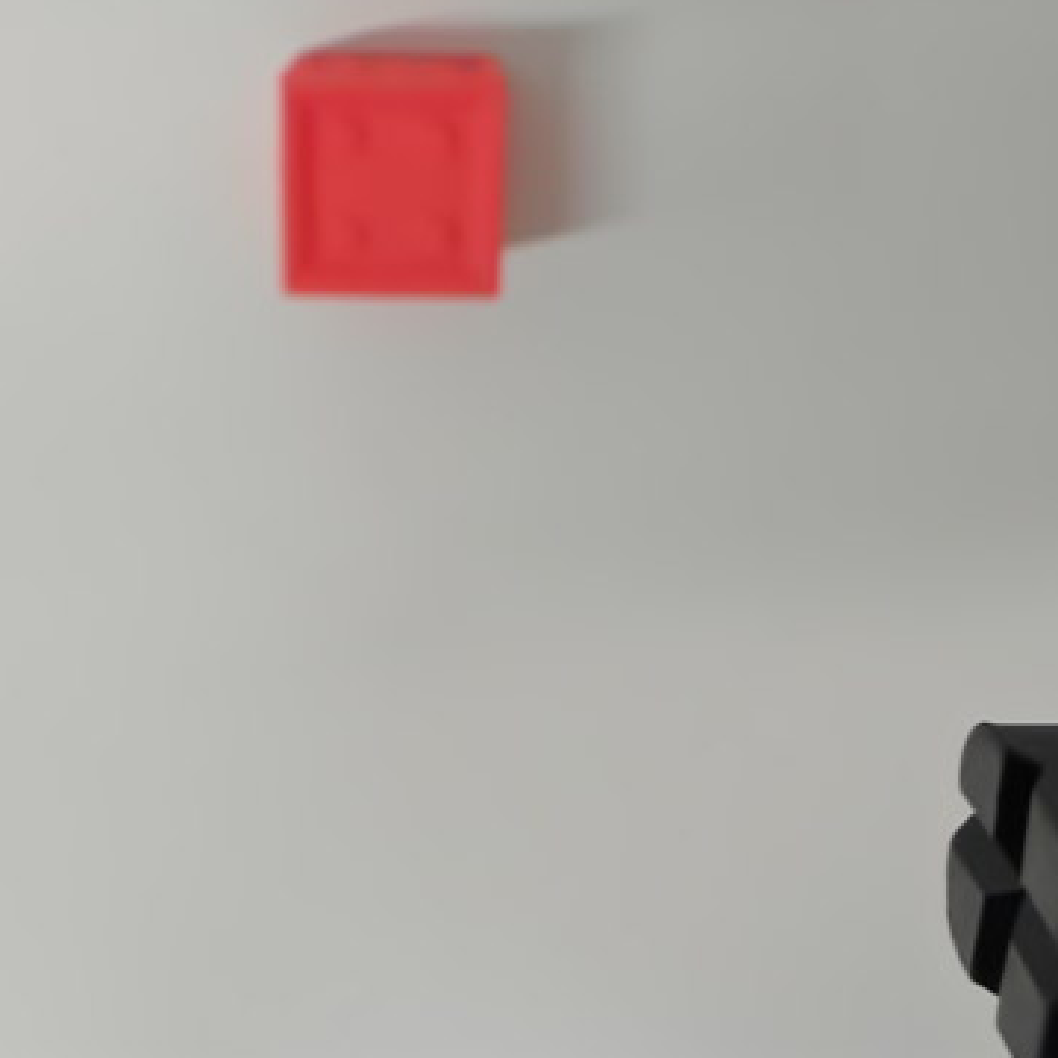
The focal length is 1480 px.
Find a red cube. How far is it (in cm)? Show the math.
Position in the image: (389, 136)
Edge pixels: (286, 174), (504, 174)
Size in pixels = 504 - 286 = 218 px
Real size ≈ 5.2 cm
Distance = focal length × real size / size in pixels = 1480 × 5.2 / 218 = 35.3 cm
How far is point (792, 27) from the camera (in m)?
0.395
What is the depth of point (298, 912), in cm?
47.3
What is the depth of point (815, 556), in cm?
43.7
